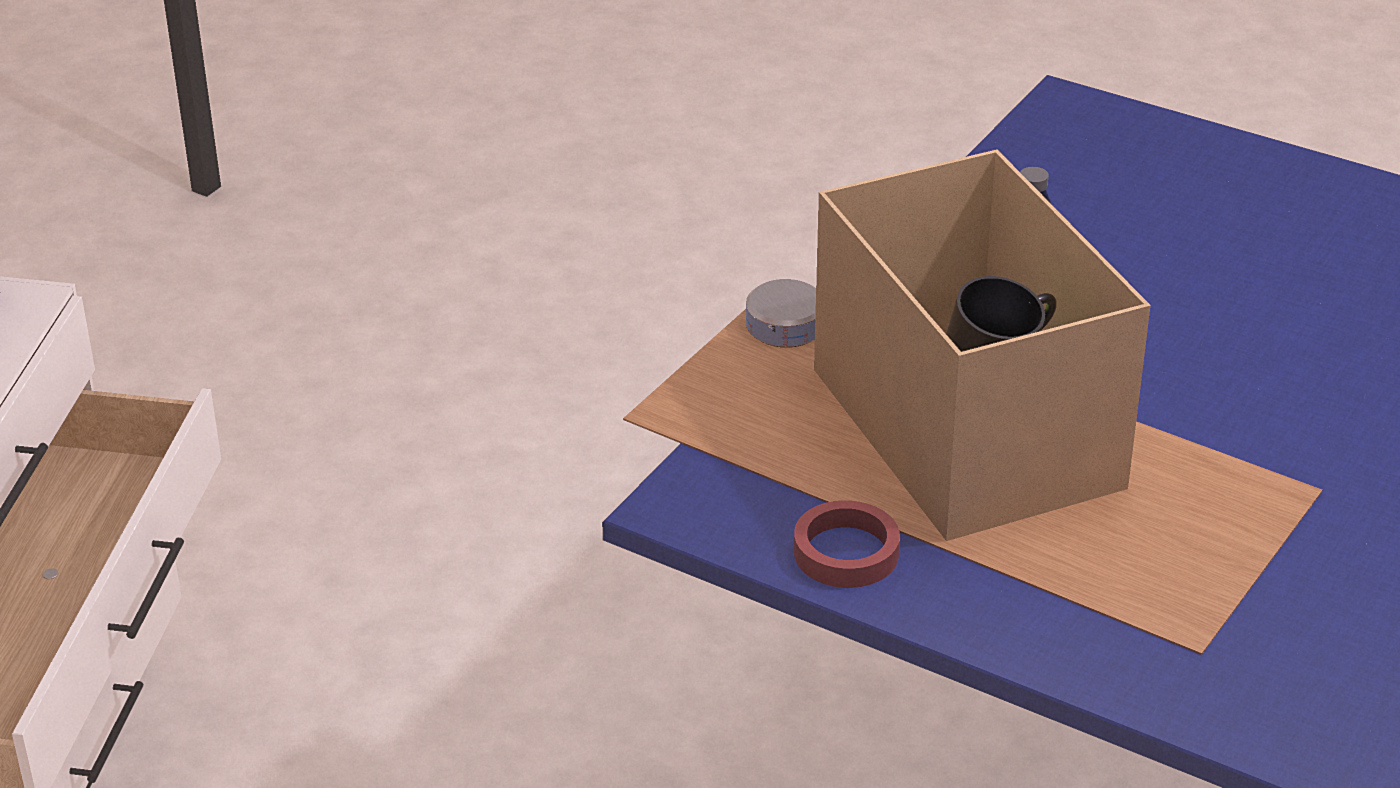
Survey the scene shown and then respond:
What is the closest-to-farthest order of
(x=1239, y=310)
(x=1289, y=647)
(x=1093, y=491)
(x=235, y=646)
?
1. (x=1289, y=647)
2. (x=1093, y=491)
3. (x=1239, y=310)
4. (x=235, y=646)

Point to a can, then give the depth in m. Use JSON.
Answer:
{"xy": [782, 313], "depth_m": 2.698}

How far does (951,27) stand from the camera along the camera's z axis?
491.5 centimetres

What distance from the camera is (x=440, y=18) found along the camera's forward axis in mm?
4954

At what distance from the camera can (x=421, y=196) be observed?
4447 mm

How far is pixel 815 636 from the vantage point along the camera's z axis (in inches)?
139.54

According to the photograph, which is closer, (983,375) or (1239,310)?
(983,375)

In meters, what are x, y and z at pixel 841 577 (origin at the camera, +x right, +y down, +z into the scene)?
(0.132, 0.172, 2.400)

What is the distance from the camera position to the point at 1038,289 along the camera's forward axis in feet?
8.485

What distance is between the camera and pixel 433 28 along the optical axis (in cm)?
492.3

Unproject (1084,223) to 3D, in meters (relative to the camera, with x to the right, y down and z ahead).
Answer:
(0.435, -0.193, 2.901)

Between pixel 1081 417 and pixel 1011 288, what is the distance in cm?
14.0

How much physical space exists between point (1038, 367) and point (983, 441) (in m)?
0.088

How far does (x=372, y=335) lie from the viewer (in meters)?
4.118

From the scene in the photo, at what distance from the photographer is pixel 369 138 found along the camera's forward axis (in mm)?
4602

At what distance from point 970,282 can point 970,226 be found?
224mm

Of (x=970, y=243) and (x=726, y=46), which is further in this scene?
(x=726, y=46)

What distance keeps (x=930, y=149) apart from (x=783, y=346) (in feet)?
6.313
